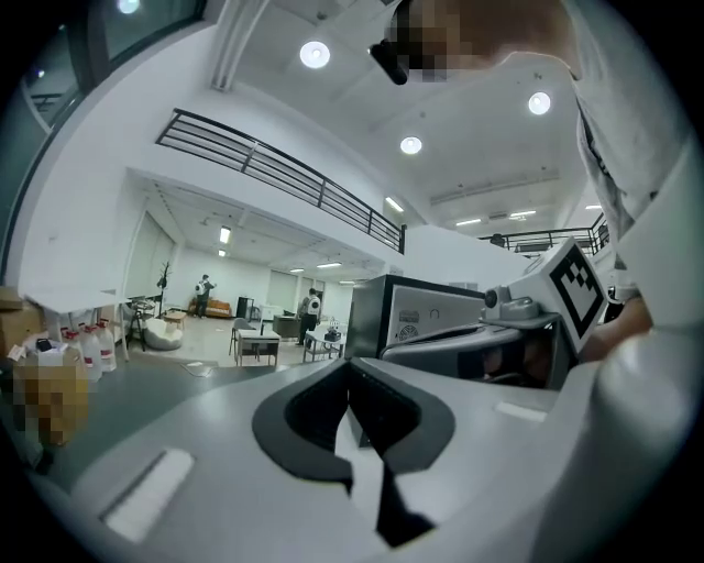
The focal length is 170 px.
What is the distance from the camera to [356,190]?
4015 mm

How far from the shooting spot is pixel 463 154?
146.66 inches

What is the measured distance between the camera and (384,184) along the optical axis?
4785mm

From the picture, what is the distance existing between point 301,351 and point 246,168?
4122mm

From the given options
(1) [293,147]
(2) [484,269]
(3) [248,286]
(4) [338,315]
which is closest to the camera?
(1) [293,147]

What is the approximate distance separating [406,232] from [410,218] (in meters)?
1.906

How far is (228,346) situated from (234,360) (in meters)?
0.789

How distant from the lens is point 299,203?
2.692 m

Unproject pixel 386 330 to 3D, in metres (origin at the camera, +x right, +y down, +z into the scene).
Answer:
(0.093, 0.123, 0.369)

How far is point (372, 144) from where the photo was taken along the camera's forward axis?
4.192 meters

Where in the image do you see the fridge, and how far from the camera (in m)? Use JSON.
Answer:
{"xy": [435, 312], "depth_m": 0.633}

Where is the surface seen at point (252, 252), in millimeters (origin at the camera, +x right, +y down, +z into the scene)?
(-3183, -856, 5145)

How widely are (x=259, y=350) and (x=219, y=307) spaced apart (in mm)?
4850

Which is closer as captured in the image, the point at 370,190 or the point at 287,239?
the point at 287,239

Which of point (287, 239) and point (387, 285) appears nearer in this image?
point (387, 285)

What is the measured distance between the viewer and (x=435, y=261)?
13.715 ft

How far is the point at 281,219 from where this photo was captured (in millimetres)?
2536

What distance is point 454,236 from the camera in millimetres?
3928
